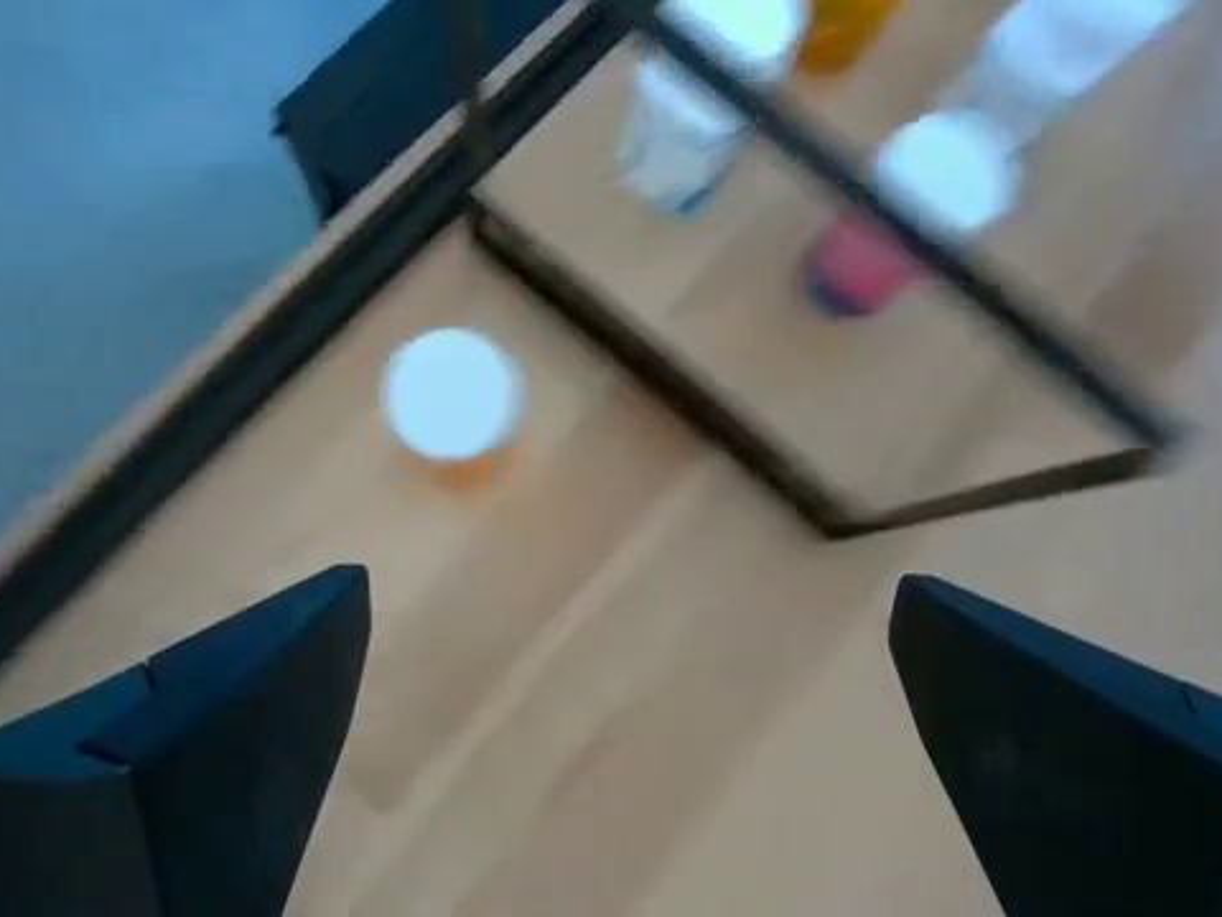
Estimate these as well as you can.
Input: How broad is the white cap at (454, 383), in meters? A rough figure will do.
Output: Approximately 0.05 m.
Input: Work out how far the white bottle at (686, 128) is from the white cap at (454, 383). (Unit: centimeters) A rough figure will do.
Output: Straight line: 11 cm.
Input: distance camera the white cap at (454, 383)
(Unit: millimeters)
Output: It's roughly 278 mm from the lens.
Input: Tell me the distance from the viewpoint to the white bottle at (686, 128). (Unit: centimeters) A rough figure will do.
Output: Roughly 26 cm.
